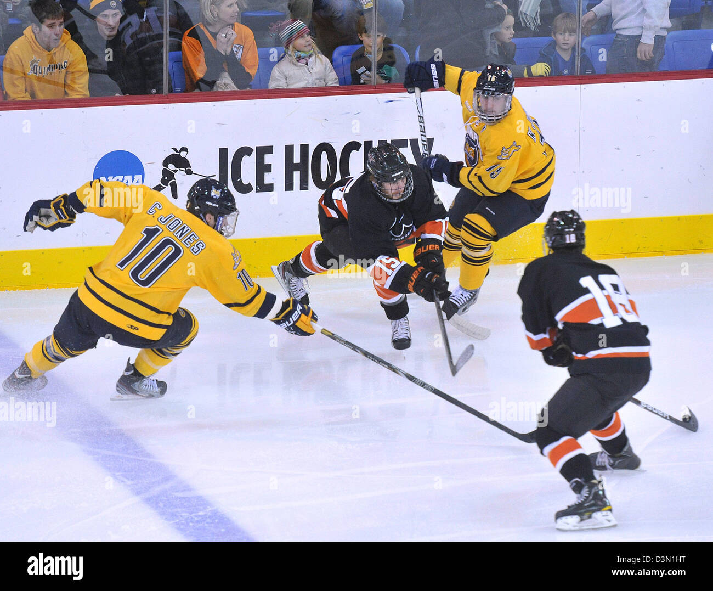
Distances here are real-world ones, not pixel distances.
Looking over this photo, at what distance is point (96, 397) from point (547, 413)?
101 inches

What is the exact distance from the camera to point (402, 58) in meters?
9.85

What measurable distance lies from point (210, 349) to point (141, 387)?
1243 millimetres

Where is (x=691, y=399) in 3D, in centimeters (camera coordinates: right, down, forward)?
(129, 40, 667)

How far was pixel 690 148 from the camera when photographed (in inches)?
409

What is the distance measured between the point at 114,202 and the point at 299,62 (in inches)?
146

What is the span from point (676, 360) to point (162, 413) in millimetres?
2315

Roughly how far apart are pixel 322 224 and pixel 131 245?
2236 millimetres

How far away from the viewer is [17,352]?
25.4ft

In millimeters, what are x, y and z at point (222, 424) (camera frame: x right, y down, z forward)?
(-499, 482, 6453)

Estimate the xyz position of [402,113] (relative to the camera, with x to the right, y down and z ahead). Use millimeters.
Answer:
(260, -1029, 9789)

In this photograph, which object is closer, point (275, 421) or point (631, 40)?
point (275, 421)

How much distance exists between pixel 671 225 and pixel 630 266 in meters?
0.51

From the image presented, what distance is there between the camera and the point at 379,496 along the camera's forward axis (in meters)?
5.30

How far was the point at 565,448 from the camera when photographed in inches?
186

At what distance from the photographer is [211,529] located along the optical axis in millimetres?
4914

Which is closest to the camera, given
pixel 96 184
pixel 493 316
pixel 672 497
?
pixel 672 497

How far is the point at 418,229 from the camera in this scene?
25.9 ft

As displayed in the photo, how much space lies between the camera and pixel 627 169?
10305 mm

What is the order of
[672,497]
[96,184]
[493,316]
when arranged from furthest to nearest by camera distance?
[493,316] → [96,184] → [672,497]

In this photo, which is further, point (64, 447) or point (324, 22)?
point (324, 22)

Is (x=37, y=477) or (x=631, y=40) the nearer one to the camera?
(x=37, y=477)

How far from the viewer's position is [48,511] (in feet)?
16.8
